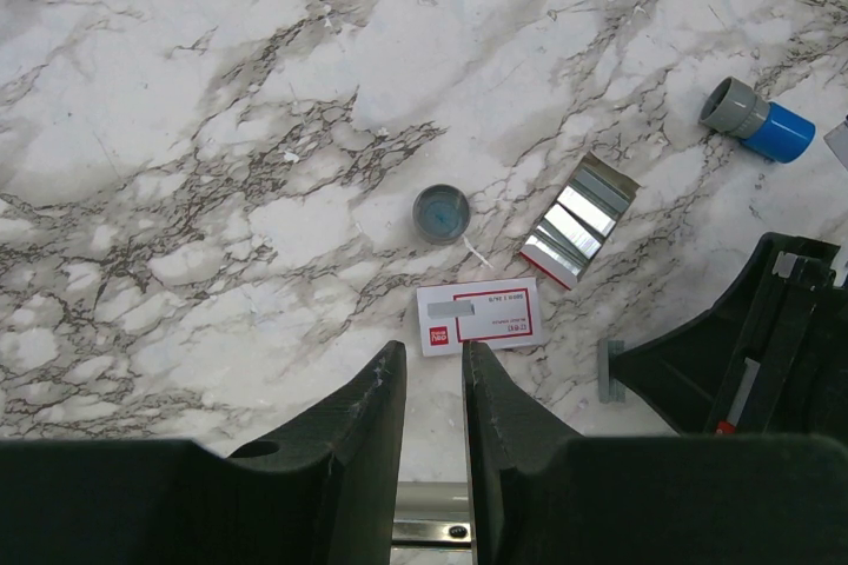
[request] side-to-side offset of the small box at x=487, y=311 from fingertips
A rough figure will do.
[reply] 2 centimeters to the right
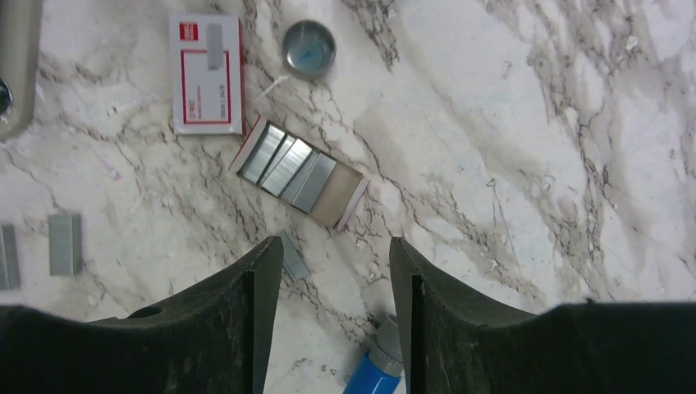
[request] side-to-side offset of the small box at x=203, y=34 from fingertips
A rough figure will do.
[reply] 8 centimeters to the left
